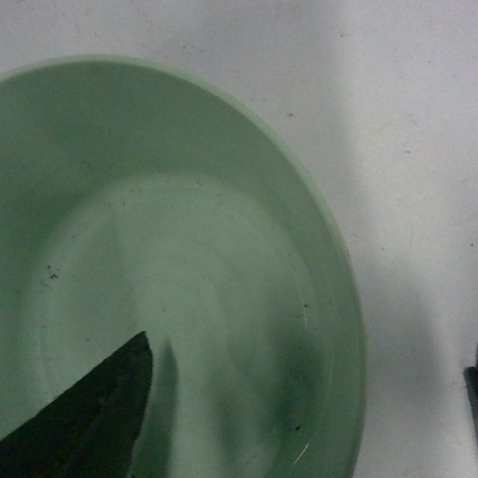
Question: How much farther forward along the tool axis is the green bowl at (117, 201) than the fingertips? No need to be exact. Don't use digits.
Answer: forty-three millimetres

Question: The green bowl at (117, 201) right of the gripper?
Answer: no

